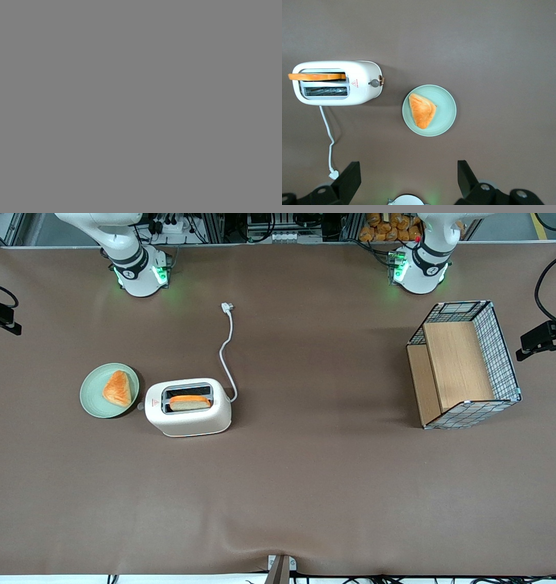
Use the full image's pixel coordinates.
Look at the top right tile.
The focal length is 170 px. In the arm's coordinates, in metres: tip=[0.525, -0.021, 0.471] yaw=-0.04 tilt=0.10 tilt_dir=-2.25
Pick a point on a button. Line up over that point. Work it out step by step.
Button: pixel (374, 83)
Spot straight below the gripper: (426, 91)
Gap right in the image: about -0.147 m
Gap up in the image: about 0.044 m
Image right, in the arm's axes = (cos(yaw), sin(yaw)) = (cos(-0.04), sin(-0.04)) = (0.999, -0.040)
Image up, in the arm's axes = (-sin(yaw), cos(yaw)) = (0.040, 0.999)
Move = gap right * image right + gap up * image up = -0.147 * (0.999, -0.040) + 0.044 * (0.040, 0.999) = (-0.145, 0.050) m
Target = tip + move = (0.525, -0.021) + (-0.145, 0.050) = (0.380, 0.029) m
Length of the move = sqrt((-0.145)^2 + 0.050^2) = 0.153 m
Lined up before the move (within 0.02 m)? 0.153 >= 0.02, so no
